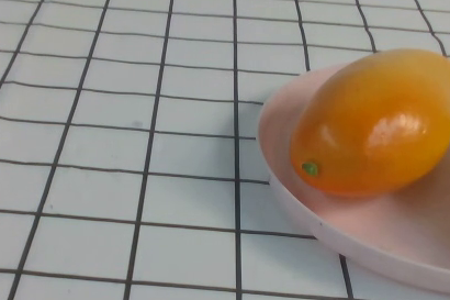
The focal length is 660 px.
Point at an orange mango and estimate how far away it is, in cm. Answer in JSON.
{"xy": [383, 124], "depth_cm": 29.4}
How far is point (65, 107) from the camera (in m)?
0.394
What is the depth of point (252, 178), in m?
0.348
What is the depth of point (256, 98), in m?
0.406
